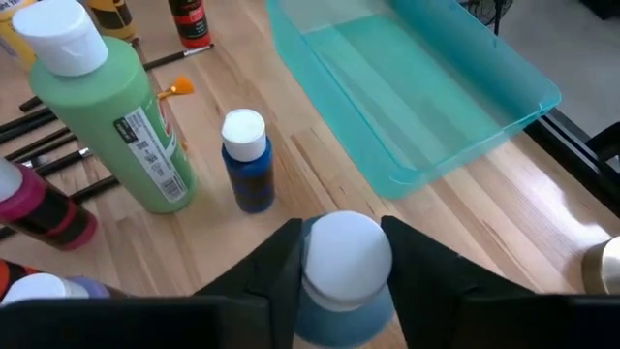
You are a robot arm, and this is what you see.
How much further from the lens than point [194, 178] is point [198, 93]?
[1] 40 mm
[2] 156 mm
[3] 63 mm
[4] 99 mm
3
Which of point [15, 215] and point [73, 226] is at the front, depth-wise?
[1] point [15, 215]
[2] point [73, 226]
1
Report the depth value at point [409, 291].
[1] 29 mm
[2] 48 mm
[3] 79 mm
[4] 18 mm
3
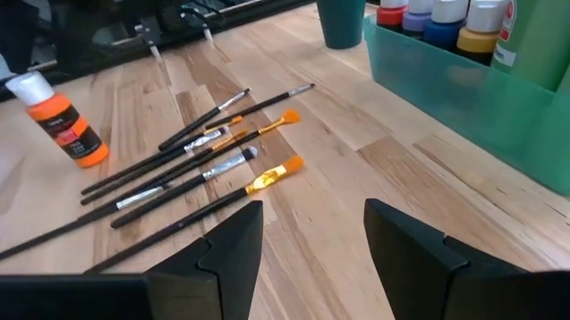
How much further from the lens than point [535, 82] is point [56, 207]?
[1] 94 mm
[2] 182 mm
1
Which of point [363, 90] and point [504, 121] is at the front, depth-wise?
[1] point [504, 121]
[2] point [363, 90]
1
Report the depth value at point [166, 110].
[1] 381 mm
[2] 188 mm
1
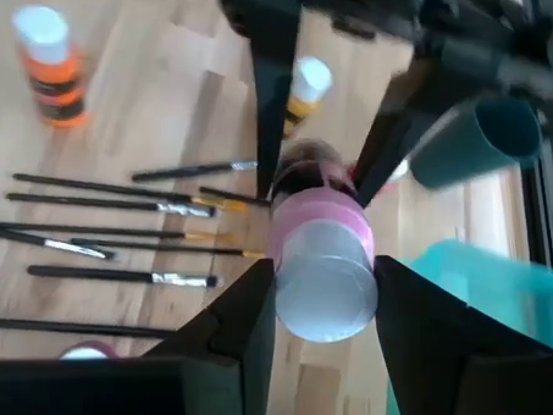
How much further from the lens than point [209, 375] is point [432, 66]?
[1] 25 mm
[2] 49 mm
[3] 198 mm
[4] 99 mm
4
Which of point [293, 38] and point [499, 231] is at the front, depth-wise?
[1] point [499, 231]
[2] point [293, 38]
2
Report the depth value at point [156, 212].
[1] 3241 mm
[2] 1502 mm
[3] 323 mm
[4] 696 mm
3
